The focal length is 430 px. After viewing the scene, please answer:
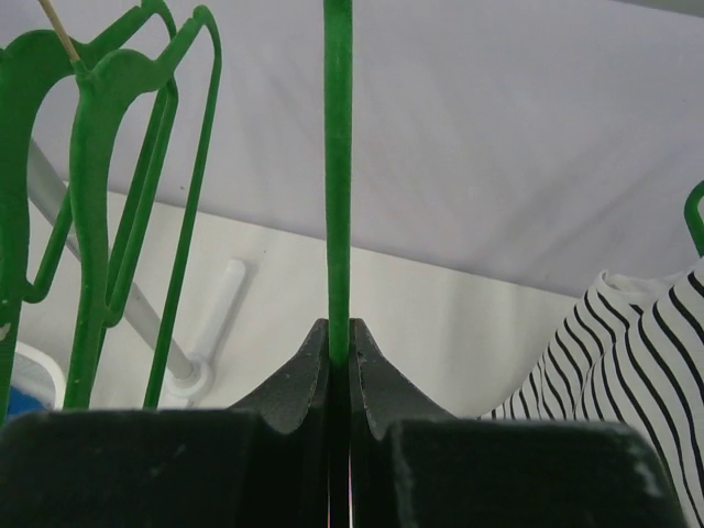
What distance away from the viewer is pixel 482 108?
46.1 cm

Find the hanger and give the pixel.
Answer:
(338,165)

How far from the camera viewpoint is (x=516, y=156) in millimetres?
503

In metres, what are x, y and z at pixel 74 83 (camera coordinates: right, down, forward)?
(-0.364, -0.242, 0.558)

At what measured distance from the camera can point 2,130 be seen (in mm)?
167

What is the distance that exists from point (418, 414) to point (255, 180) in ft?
2.00

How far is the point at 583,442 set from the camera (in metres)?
0.03

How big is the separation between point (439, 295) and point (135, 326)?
17.20 inches

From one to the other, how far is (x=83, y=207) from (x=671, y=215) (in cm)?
61.2

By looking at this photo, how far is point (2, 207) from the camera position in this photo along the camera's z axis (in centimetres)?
16.6

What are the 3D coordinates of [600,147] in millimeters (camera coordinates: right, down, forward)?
(272, -131, 467)

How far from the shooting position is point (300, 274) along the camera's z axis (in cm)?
67.3

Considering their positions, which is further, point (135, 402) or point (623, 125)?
point (135, 402)

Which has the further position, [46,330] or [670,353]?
[46,330]

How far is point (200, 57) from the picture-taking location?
1.599 feet

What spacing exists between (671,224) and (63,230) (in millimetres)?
631

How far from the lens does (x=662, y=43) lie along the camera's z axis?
372 millimetres

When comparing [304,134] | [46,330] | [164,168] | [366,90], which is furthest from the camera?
[164,168]
